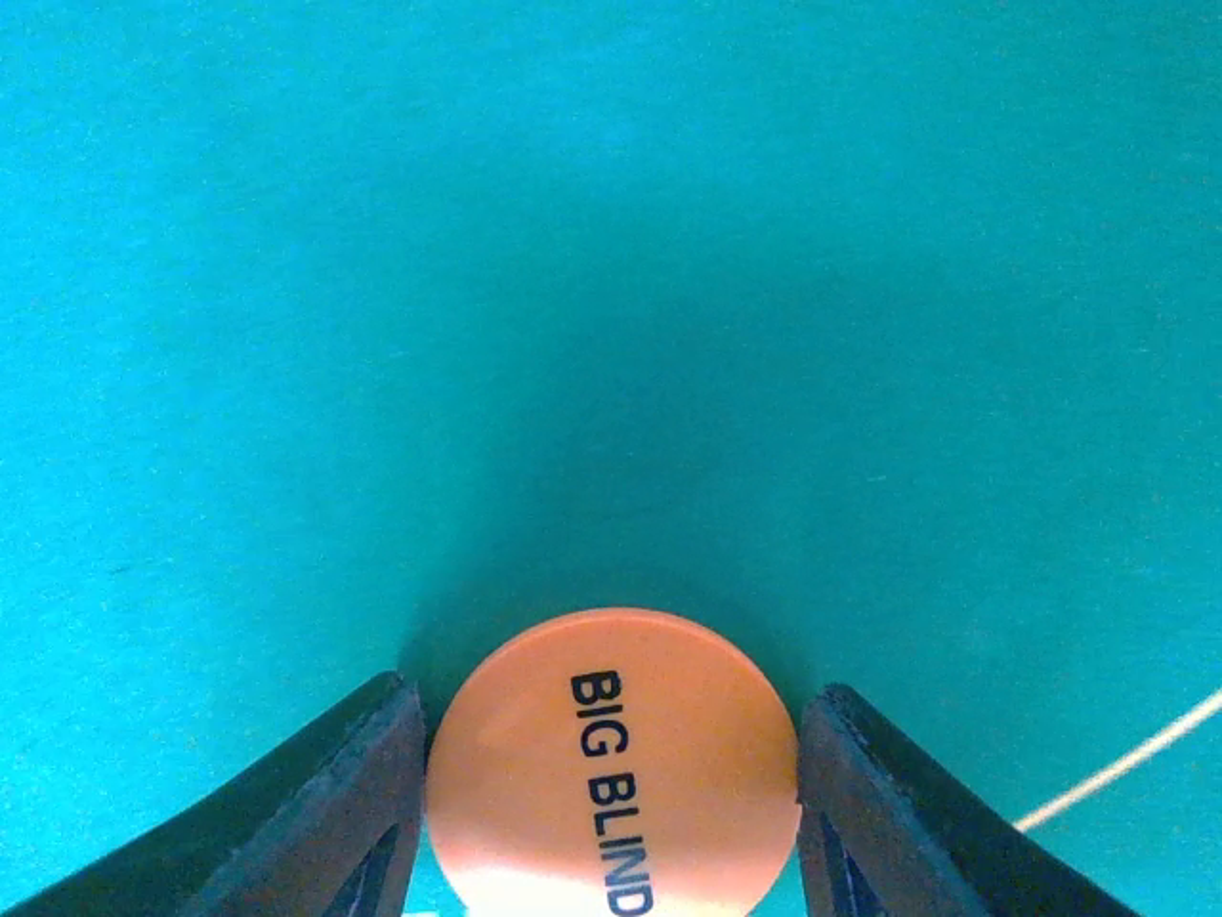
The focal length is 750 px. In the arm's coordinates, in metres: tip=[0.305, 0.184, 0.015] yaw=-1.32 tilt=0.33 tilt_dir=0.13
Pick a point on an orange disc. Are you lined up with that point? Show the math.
Orange disc: at (613, 763)
Spot straight below the gripper: (620, 722)
Gap right in the image ≈ -0.001 m
Gap up in the image ≈ -0.003 m
Image right, in the arm's axes = (cos(yaw), sin(yaw)) = (cos(-1.32), sin(-1.32)) = (0.248, -0.969)
Image up, in the arm's axes = (-sin(yaw), cos(yaw)) = (0.969, 0.248)
Move = gap right × image right + gap up × image up = -0.001 × (0.248, -0.969) + (-0.003) × (0.969, 0.248) = (-0.003, 0.000) m
Target = tip + move = (0.305, 0.184) + (-0.003, 0.000) = (0.302, 0.184) m
Distance to move = √((-0.003)² + 0.000²) = 0.003 m
Lined up (within 0.02 m)? 0.003 < 0.02, so yes
